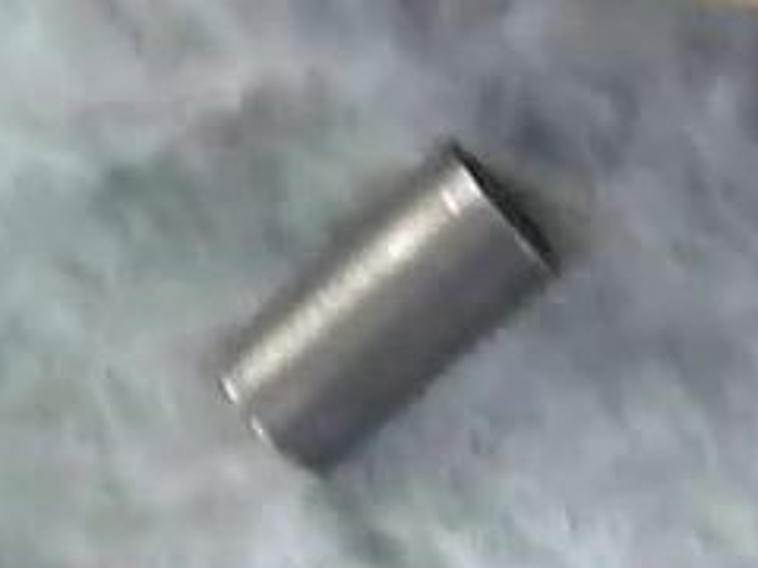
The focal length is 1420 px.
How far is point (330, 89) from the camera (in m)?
0.156
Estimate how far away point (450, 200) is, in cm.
14.5
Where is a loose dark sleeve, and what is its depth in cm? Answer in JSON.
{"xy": [383, 307], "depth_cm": 14.5}
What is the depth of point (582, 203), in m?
0.152
